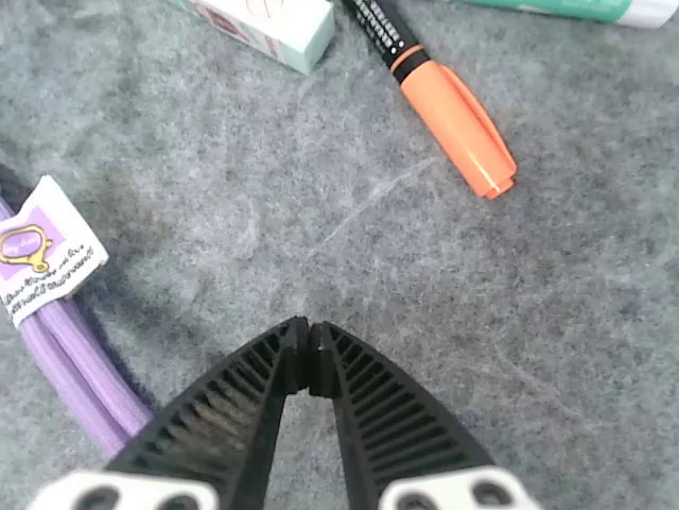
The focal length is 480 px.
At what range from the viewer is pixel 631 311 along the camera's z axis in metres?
0.140

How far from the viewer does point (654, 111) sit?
14.9cm

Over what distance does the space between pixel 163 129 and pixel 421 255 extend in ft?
0.291

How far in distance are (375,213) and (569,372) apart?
0.073 meters

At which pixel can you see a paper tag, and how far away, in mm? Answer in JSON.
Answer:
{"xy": [42, 261], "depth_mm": 128}

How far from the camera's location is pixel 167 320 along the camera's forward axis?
141mm

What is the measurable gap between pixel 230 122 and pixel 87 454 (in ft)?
0.347

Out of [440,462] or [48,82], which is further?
[48,82]

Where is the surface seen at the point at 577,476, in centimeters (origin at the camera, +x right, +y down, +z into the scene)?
(6.4, 6.2, 13.4)

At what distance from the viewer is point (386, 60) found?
144 mm

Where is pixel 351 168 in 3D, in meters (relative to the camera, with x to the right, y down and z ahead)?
(0.001, -0.027, 0.147)

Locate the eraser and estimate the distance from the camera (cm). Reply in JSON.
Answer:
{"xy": [271, 26], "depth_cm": 13.8}

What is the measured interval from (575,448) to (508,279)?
0.165 feet

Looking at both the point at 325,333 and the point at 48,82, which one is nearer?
the point at 325,333

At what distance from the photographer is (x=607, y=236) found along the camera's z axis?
0.143 meters

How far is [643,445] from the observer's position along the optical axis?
0.135 meters

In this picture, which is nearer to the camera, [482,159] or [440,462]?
[440,462]

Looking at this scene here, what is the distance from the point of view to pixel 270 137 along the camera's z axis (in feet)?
0.488

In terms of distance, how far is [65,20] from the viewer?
0.155 metres
